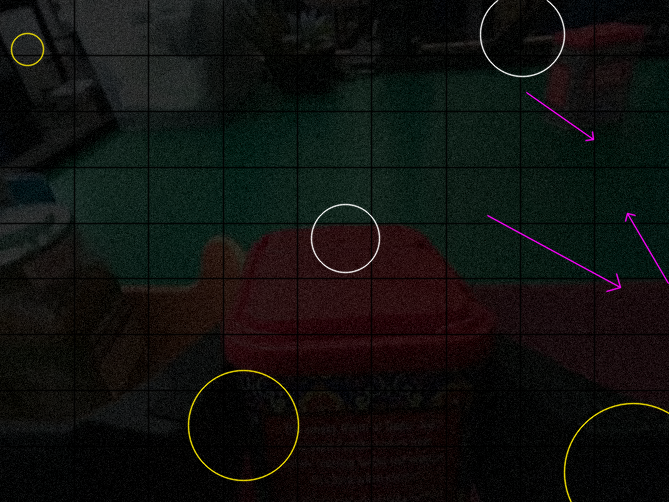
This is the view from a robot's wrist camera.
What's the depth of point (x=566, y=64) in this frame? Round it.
18 in

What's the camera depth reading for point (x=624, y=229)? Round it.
13 in

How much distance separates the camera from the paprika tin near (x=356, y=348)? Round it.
3 in

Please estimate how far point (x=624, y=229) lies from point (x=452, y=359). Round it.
13 in

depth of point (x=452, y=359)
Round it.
3 in

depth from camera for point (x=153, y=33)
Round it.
20 in

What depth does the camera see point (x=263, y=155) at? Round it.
19 in

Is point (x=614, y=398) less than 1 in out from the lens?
no

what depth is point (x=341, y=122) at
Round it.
22 in

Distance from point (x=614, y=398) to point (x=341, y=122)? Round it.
21 in

